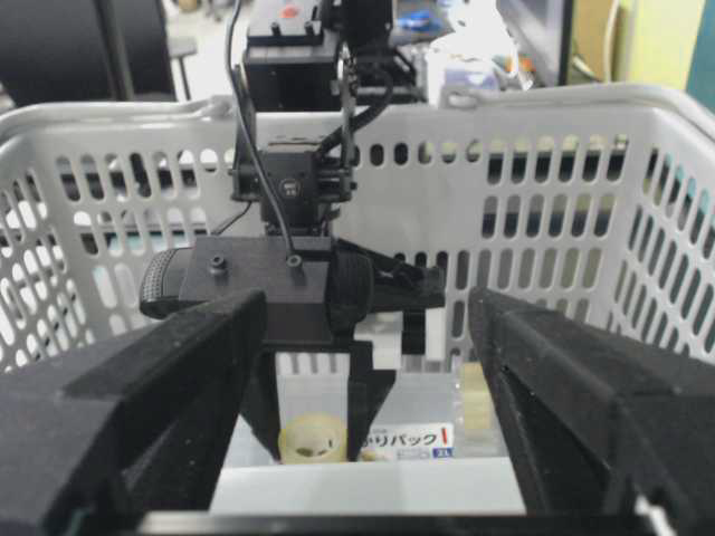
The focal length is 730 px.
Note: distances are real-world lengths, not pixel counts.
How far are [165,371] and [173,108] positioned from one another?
1.236 ft

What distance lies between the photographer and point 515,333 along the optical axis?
0.12 metres

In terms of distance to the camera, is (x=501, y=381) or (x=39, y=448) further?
(x=501, y=381)

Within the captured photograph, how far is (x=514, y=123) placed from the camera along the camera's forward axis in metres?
0.45

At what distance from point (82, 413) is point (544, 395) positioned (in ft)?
0.21

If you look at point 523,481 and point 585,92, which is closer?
point 523,481

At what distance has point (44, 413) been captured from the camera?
3.26 inches

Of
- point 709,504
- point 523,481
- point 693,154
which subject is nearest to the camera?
point 709,504

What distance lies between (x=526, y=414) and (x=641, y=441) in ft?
0.16

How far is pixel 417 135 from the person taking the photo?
0.46 metres

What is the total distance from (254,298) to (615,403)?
80 mm

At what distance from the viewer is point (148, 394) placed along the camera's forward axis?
0.09m

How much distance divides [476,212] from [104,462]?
42.4cm

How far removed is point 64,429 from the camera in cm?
8.1

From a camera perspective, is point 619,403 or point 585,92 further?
point 585,92

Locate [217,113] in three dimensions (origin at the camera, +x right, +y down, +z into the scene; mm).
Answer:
(-83, -101, 443)

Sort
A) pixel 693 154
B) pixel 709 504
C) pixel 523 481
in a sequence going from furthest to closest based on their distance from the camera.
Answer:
pixel 693 154 > pixel 523 481 > pixel 709 504

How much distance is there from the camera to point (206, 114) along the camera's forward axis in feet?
1.46

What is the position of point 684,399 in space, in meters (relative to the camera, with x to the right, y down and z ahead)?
(0.039, 0.014, 0.084)

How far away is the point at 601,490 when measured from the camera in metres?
0.12

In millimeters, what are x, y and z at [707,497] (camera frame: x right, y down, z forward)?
(38, 23, 77)

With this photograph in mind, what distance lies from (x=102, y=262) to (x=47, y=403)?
0.44m

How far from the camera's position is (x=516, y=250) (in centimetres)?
50.2
